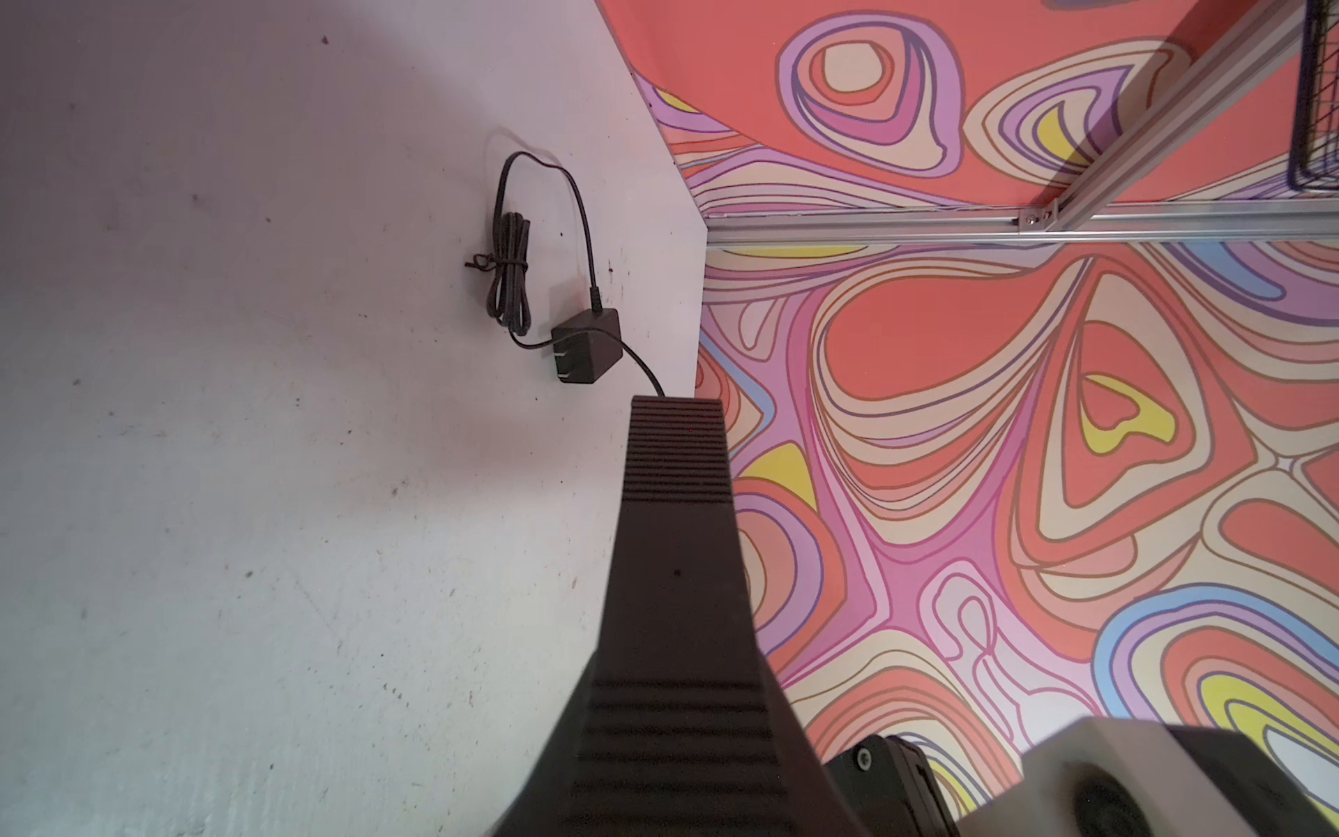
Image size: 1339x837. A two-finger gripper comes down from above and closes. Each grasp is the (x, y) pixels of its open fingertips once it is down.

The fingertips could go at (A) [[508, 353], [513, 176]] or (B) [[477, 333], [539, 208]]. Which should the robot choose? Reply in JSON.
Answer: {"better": "A", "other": "slips"}

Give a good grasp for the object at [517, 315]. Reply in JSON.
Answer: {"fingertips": [[506, 351], [517, 201]]}

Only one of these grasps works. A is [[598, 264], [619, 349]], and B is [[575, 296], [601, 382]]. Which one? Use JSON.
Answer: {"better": "B", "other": "misses"}

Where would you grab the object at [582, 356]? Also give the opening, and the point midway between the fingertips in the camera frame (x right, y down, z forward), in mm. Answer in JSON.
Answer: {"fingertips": [[562, 281], [585, 403]], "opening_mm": 82, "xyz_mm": [-67, -40, 314]}

